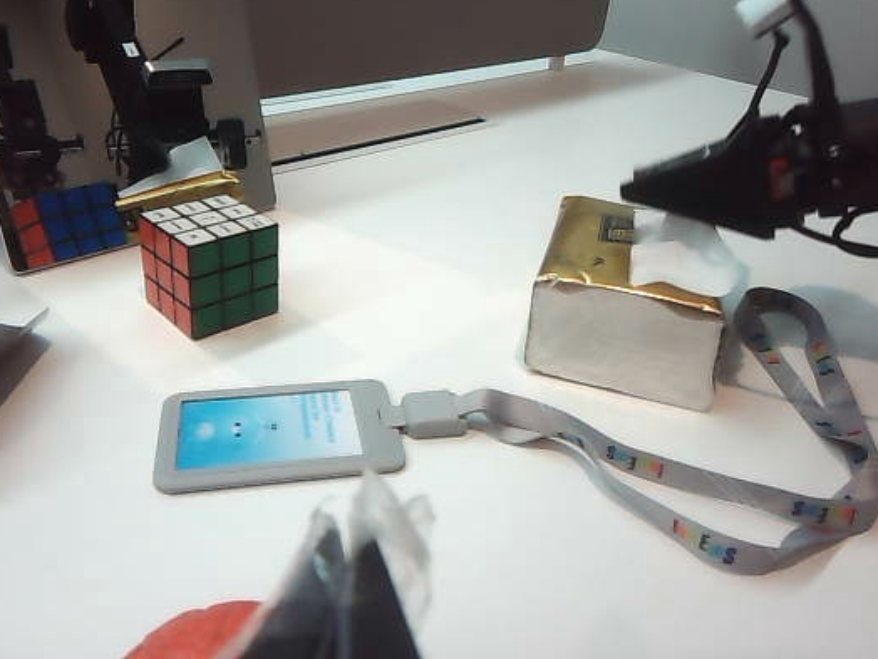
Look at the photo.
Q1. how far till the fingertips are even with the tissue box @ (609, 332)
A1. 0.267 metres

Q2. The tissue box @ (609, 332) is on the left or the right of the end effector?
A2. right

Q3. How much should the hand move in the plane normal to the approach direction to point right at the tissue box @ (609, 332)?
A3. right by 0.106 metres / down by 0.149 metres

